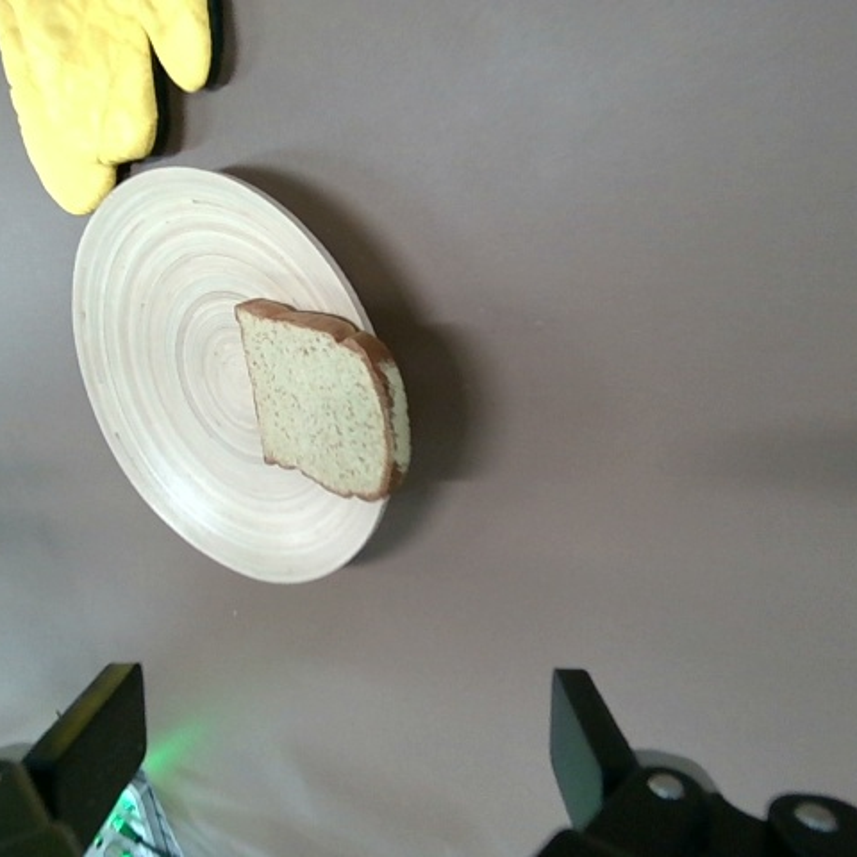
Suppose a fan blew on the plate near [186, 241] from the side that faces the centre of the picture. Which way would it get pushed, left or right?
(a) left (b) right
(a) left

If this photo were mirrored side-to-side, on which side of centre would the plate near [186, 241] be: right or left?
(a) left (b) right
(b) right

